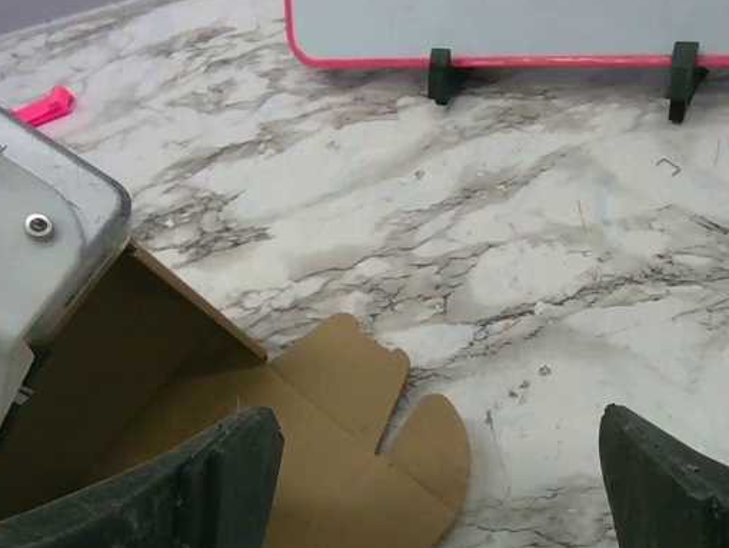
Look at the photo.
> Robot, how far forward along the gripper's axis is the cardboard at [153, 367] from your fingertips? (Unit: millimeters) Digits only.
121
> gripper to the cardboard: go left or go right?
left
